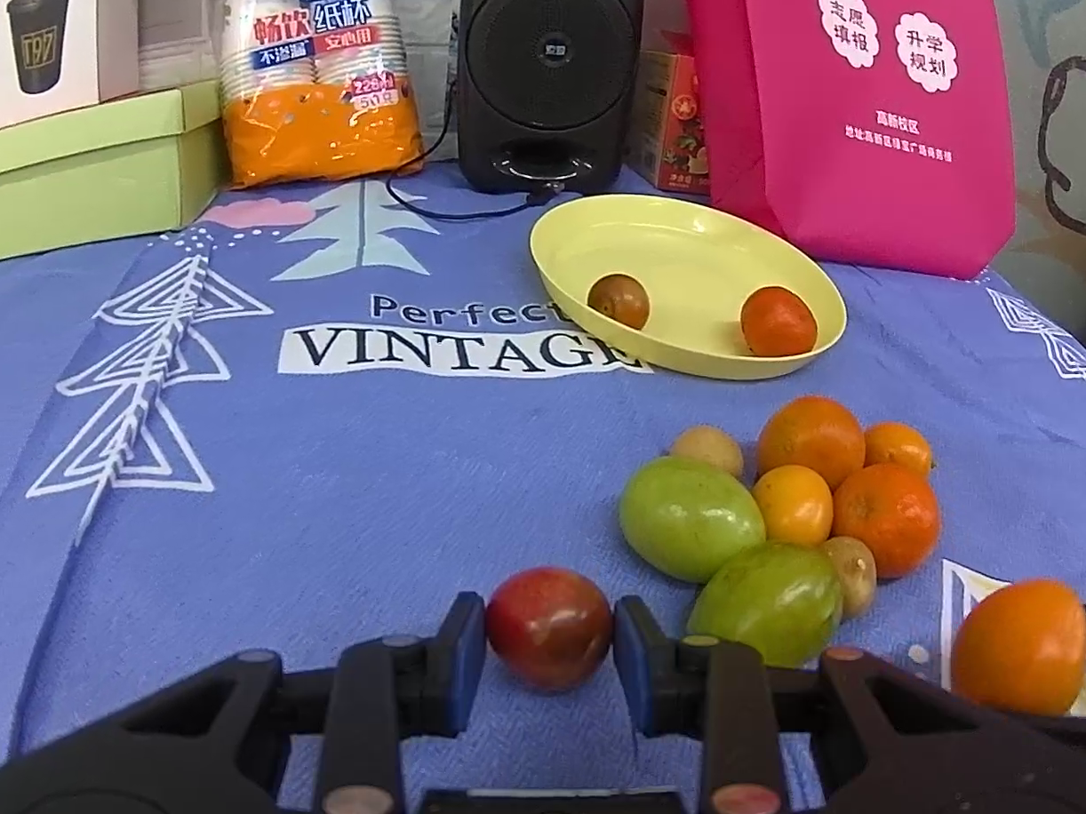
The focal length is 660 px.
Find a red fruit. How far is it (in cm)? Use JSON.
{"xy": [546, 638], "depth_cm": 14.4}
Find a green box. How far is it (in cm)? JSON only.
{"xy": [35, 187], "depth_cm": 31.7}
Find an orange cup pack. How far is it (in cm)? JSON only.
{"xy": [315, 42], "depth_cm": 39.1}
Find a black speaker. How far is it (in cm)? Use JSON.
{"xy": [546, 42], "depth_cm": 39.4}
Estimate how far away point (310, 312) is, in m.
0.311
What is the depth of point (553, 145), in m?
0.451
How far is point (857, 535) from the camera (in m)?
0.205
